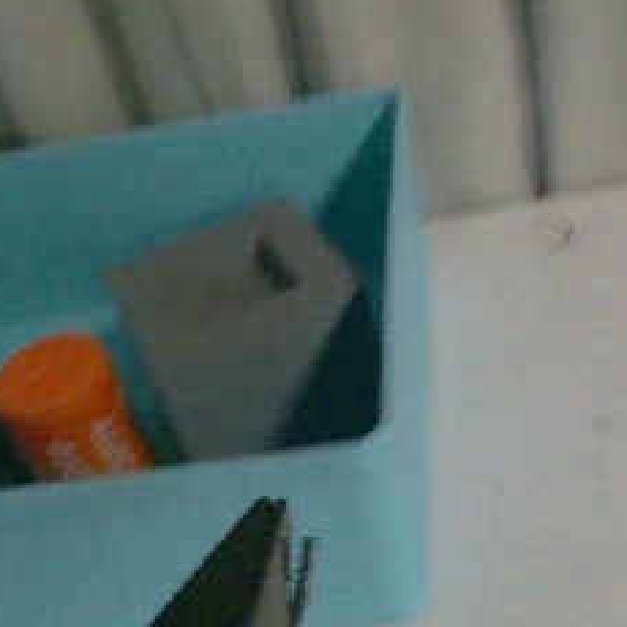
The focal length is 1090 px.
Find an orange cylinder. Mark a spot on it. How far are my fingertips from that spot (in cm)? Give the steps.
Where the fingertips would meet: at (504, 513), depth ≈ 10.0 cm
Orange cylinder: at (55, 393), depth ≈ 41.8 cm
Forward = object depth - fingertip depth = 41.8 - 10.0 = 31.8 cm
Right of the fingertips ≈ -14.8 cm
Down from the fingertips ≈ 2.6 cm
Total distance = sqrt(forward^2 + right^2 + down^2) = sqrt(31.8^2 + (-14.8)^2 + 2.6^2) = 35.2 cm
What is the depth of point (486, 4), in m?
0.54
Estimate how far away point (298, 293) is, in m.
0.44
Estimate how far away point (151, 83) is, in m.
0.54
